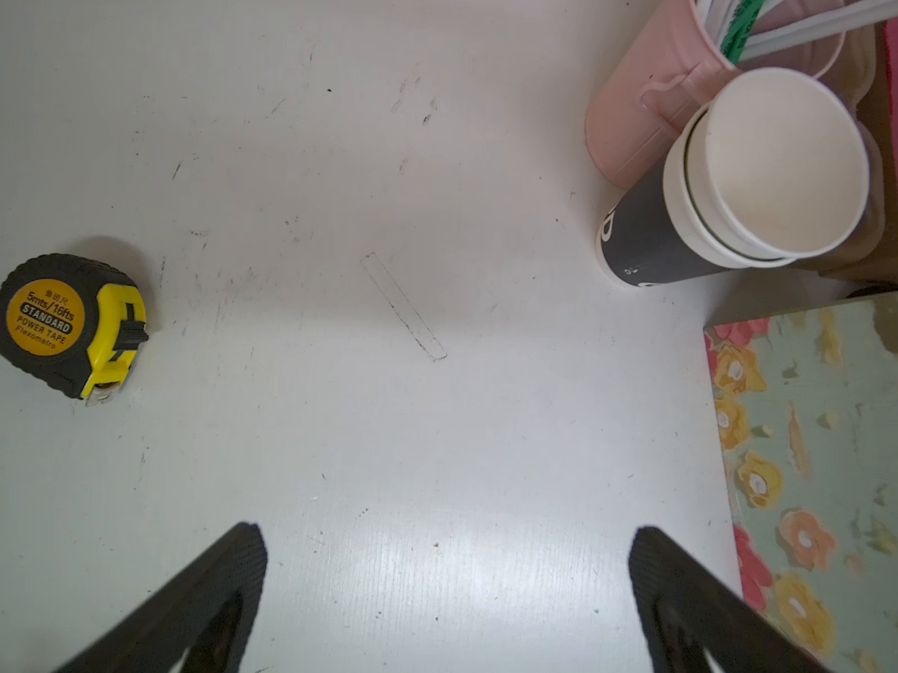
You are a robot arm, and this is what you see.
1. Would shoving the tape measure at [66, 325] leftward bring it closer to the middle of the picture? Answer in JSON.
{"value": "no"}
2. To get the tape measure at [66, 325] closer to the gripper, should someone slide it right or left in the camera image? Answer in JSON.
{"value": "right"}
